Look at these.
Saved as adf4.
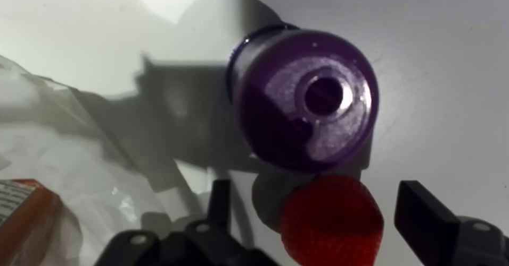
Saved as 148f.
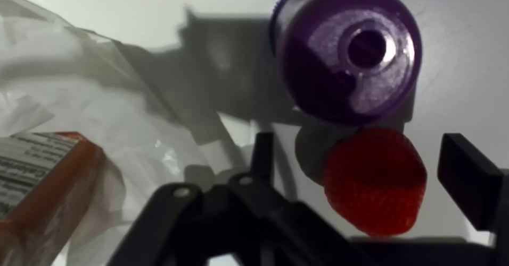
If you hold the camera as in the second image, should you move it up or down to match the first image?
Up
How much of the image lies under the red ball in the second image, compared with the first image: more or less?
More
